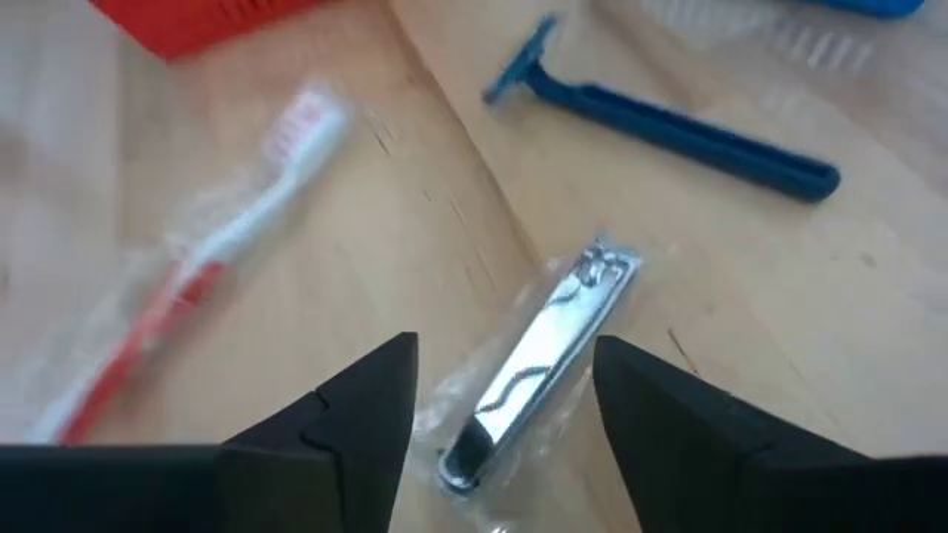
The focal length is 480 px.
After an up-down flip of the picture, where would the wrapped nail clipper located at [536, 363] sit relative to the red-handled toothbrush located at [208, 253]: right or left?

Right.

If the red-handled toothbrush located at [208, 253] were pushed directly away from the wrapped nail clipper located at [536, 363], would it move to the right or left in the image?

Left.

